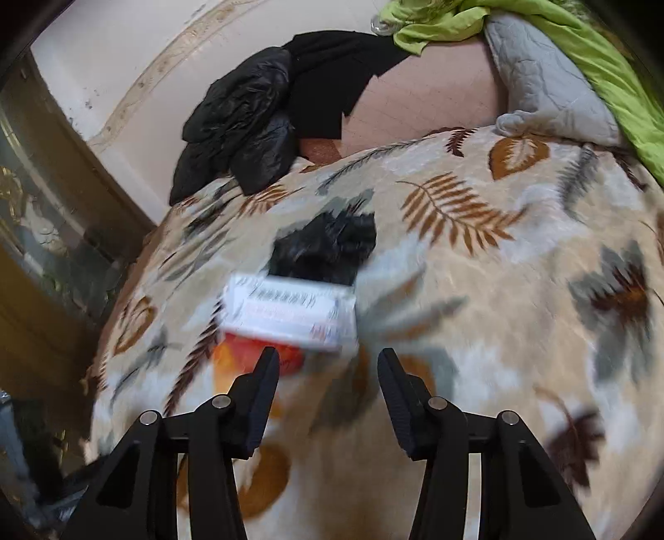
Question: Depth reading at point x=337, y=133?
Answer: Around 18.2 inches.

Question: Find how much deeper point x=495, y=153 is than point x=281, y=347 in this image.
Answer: Around 2.6 inches.

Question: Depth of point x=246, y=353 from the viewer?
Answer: Around 8.9 inches.

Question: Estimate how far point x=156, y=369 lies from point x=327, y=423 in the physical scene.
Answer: Around 10.6 inches.

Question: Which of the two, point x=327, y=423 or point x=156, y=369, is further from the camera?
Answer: Point x=156, y=369.

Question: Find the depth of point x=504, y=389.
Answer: Around 5.4 inches.

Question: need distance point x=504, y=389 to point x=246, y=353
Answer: Around 8.7 inches.

